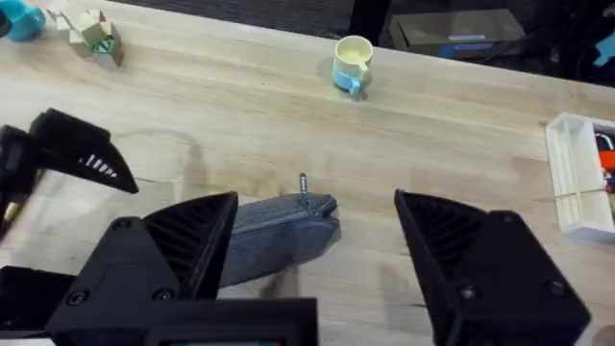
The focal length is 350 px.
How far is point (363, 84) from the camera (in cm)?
58.3
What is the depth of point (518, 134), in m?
0.566
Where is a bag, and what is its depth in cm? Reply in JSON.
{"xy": [279, 236], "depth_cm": 37.5}
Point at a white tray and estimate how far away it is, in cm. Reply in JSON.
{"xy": [581, 186], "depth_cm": 50.5}
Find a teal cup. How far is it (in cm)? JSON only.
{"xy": [17, 19], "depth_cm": 53.1}
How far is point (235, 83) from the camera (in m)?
0.561
